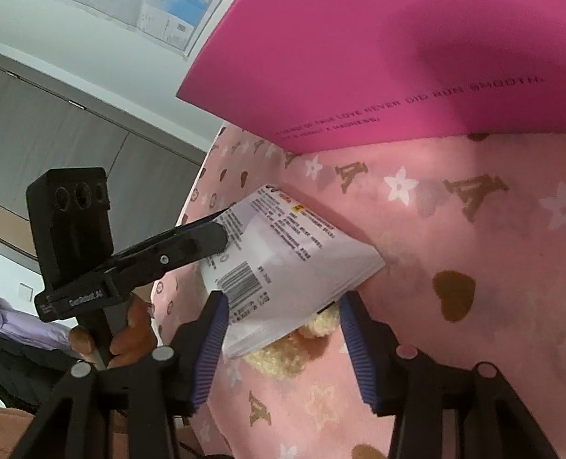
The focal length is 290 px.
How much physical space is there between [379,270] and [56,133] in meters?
1.53

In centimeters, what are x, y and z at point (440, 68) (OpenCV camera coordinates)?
(5.3, -5.3, 7.4)

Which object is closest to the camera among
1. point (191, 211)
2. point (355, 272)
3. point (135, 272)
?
point (355, 272)

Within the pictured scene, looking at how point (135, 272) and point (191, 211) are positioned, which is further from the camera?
point (191, 211)

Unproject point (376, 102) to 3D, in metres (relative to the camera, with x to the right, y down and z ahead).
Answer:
(0.040, -0.055, 0.110)

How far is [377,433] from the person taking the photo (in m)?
0.09

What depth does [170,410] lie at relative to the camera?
6.1 cm

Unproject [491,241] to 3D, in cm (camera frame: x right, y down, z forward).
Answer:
(7.5, 0.5, 8.4)

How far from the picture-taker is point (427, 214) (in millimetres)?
112

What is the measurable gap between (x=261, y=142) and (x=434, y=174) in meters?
0.21

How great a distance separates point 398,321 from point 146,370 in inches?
3.66

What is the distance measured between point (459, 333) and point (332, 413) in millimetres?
67

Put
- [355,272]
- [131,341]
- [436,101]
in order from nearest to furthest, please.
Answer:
[436,101]
[355,272]
[131,341]

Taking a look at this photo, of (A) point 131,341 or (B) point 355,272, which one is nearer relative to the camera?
(B) point 355,272

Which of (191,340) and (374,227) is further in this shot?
(374,227)

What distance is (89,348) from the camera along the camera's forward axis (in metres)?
0.18

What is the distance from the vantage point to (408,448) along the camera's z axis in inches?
1.67

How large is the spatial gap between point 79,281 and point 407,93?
0.19m

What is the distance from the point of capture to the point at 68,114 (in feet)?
3.38

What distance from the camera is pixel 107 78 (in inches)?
36.97

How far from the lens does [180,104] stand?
101.2 cm

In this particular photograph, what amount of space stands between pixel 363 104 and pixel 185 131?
4.622 feet

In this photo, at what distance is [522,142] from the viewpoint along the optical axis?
8.0 centimetres
